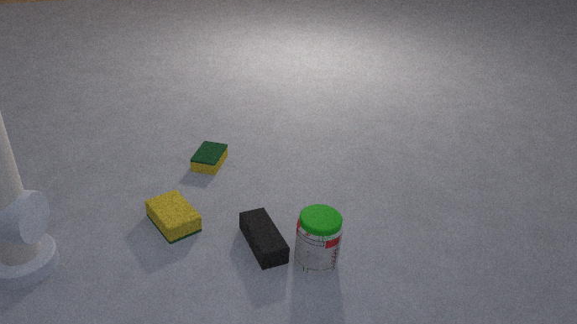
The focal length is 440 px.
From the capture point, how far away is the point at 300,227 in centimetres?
77.9

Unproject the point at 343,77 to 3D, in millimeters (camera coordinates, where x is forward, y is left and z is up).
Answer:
(1655, -204, 312)

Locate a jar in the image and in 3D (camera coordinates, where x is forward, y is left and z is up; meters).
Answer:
(318, 239), at (0.757, -0.051, -0.132)

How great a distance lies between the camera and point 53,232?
2.787 feet

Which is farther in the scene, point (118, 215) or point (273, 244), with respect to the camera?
point (118, 215)

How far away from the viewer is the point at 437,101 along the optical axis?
1.51 meters

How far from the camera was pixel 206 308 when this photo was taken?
726 mm

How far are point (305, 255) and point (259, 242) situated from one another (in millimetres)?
88

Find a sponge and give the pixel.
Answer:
[173, 216]

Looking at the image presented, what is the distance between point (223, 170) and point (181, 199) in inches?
7.52

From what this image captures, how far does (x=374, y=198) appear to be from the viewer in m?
1.02

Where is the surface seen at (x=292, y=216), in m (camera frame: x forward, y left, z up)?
(0.944, -0.008, -0.117)

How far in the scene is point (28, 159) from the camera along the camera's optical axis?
106.4 centimetres

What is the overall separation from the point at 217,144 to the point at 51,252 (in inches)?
18.77

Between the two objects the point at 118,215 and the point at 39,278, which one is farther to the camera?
the point at 118,215

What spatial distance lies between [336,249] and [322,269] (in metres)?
0.04

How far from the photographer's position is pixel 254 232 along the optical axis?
0.83m

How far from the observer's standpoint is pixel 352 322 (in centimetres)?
72.6
